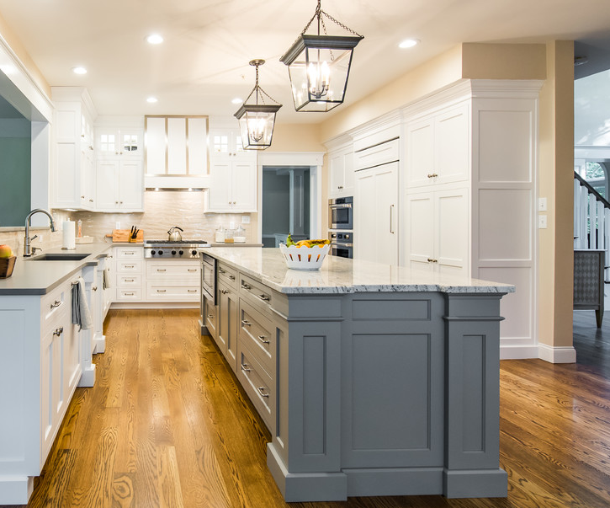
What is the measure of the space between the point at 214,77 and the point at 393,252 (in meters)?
2.64

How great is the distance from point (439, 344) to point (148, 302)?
5397 mm

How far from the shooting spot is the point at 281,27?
3.96 metres

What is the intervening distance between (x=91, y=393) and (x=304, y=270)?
1.72 metres

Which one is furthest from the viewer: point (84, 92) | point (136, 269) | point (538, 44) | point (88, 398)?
point (136, 269)

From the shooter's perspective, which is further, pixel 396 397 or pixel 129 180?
pixel 129 180

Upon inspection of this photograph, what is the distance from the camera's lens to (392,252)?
5.89 m

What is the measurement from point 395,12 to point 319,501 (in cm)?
311

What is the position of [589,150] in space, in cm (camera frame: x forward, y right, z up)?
(860, 441, 163)

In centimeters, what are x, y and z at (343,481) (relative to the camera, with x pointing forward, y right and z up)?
(220, 15, -90)

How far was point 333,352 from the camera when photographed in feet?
7.17

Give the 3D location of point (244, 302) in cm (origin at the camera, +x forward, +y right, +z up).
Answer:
(333, -38, -30)

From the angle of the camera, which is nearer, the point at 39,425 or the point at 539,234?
the point at 39,425

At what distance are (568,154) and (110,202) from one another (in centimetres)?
544

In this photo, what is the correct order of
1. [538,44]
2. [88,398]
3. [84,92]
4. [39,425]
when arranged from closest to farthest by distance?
[39,425], [88,398], [538,44], [84,92]

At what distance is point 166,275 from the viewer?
6963 millimetres

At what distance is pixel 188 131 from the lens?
7208mm

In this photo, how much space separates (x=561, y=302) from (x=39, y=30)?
15.3 ft

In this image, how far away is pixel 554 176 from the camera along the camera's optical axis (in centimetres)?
444

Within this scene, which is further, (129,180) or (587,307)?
(129,180)

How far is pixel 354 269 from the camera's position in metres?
3.02

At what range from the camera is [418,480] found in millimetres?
2288

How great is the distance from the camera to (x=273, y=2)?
349 cm
